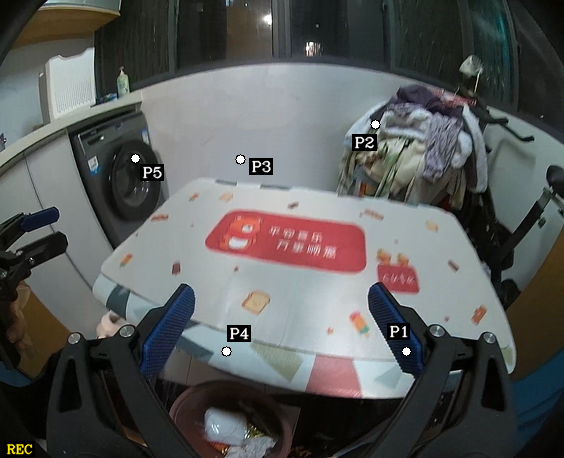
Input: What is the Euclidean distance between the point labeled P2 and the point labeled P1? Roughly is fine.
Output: 115 cm
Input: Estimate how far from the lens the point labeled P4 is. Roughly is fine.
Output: 30 cm
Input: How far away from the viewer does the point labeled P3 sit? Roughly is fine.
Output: 132 cm
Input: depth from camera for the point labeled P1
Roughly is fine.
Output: 7 cm
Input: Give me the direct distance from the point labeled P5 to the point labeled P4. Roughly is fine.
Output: 124 cm
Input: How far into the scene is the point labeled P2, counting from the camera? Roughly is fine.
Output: 96 cm
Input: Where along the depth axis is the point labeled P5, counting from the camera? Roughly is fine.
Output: 104 cm
